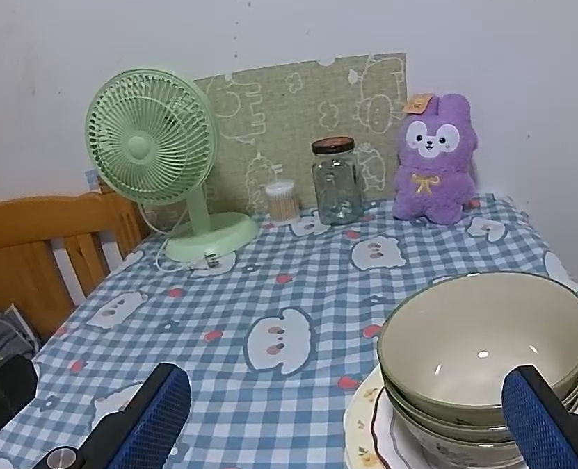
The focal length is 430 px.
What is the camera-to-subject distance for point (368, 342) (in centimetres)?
42.6

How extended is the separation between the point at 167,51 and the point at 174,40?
0.024 m

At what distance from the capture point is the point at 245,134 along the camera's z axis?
31.30 inches

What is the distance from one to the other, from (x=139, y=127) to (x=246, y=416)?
41.9 cm

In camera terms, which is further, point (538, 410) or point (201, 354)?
point (201, 354)

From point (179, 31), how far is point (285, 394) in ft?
2.188

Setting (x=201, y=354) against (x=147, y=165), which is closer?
(x=201, y=354)

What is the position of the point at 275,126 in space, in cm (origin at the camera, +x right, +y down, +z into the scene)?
(-2.7, -20.1, 78.1)

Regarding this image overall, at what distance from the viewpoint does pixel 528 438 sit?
0.282 ft

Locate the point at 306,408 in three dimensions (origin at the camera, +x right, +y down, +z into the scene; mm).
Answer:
(13, 155, 360)

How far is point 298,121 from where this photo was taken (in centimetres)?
77.2

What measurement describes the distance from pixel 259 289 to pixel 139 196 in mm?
258

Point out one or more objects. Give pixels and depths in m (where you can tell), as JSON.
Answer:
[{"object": "cotton swab tub", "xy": [281, 200], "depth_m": 0.754}, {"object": "checked tablecloth", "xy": [279, 401], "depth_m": 0.374}, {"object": "green desk fan", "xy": [151, 151], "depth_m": 0.589}, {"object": "purple plush", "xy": [436, 158], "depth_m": 0.649}, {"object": "glass jar", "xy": [339, 183]}]

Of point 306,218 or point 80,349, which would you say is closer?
point 80,349

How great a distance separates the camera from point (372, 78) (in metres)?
0.719

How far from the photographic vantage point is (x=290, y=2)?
68.2cm

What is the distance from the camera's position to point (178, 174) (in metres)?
0.614

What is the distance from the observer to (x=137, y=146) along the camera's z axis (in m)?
0.584
